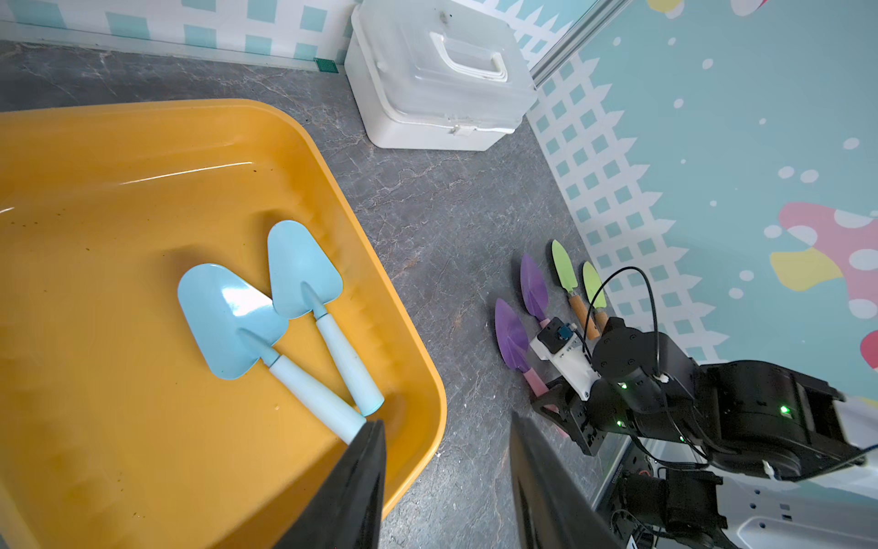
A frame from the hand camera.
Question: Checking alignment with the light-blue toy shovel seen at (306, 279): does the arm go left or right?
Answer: left

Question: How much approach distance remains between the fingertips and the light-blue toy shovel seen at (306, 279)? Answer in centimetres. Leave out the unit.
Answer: 22.3

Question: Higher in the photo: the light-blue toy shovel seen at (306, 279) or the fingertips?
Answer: the light-blue toy shovel seen at (306, 279)

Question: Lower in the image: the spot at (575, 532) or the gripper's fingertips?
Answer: the spot at (575, 532)

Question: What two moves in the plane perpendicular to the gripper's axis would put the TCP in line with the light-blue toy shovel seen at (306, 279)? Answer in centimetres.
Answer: left 14.5, down 7.0

